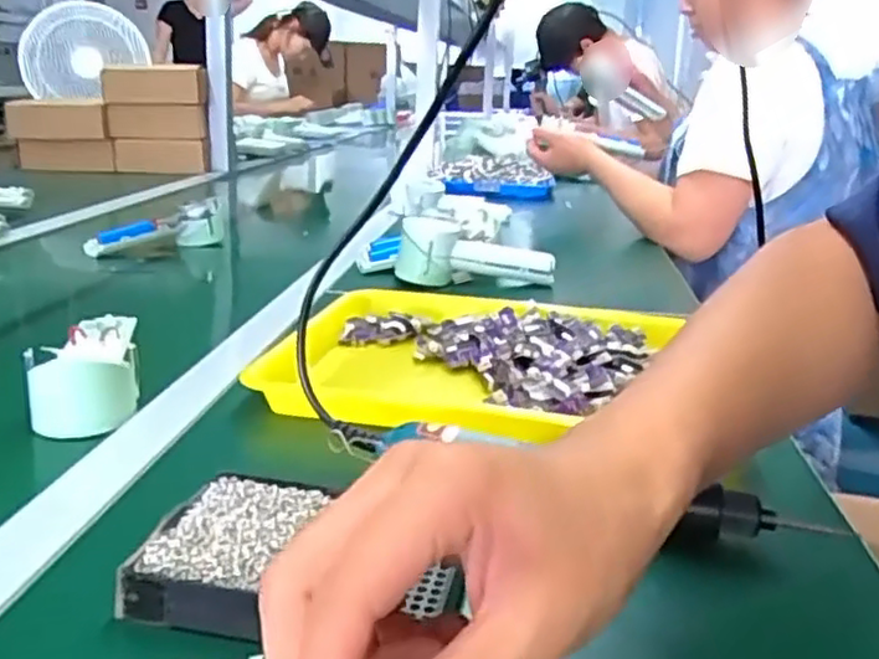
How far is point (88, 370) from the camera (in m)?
0.52
